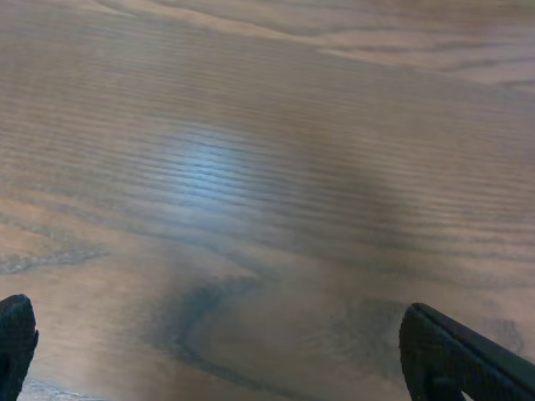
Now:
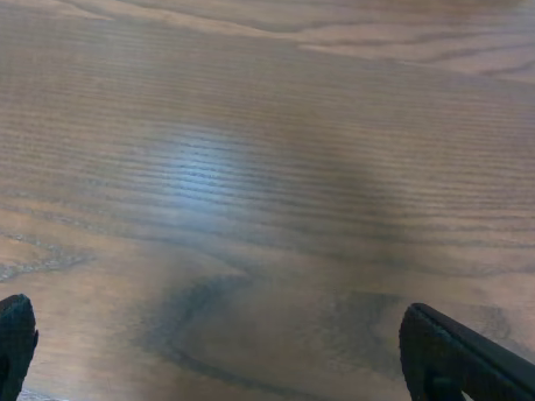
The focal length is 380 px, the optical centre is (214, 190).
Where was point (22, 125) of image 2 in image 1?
[40, 118]
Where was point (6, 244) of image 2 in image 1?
[21, 235]
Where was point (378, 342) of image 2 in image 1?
[388, 350]
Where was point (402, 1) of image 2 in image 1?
[423, 9]
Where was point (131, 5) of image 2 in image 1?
[151, 2]
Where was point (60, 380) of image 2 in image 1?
[69, 373]
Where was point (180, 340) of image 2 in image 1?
[189, 339]
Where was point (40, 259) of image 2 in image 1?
[53, 251]
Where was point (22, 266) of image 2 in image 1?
[36, 258]
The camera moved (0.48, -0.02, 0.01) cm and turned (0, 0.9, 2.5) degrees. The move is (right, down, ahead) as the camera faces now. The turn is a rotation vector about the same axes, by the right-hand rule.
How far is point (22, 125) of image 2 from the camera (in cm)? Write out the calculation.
Match in image 1: (40, 118)
Lens distortion: small
With the camera's turn undone = (40, 118) rotated by (0, -0.9, -2.5) degrees = (30, 125)
Shift in x = 30 − 22 = 8 px, too small to triangulate
Depth ≈ 22.3 cm
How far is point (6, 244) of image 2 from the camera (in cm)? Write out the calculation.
Match in image 1: (21, 235)
Lens distortion: small
With the camera's turn undone = (21, 235) rotated by (0, -0.9, -2.5) degrees = (16, 244)
Shift in x = 16 − 6 = 10 px
Pixels from centre = 16 − 214 = -198 px
Depth = (focal length × move right − pixels from centre × move ahead) / shift = (380 × 0.48 − (-198) × 0.01) / 10 = (182.4 − (-1.98)) / 10 = 184.38 / 10 = 18.4 cm
